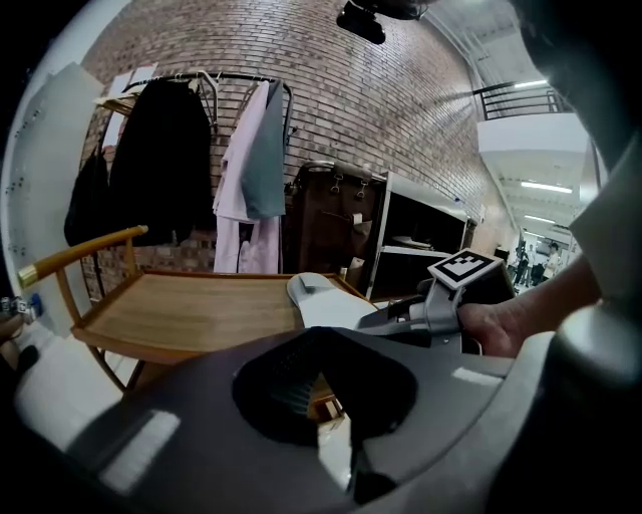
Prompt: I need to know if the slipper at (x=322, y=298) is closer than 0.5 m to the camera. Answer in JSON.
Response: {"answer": true}

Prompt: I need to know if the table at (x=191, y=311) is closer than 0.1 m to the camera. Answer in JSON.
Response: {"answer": false}

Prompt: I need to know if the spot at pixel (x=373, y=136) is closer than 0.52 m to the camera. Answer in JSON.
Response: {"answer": false}

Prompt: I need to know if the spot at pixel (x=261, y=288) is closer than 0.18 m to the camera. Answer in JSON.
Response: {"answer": false}

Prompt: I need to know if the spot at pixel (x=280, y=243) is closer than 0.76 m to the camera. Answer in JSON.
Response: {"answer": true}

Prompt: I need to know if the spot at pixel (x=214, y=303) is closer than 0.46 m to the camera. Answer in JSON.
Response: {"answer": true}

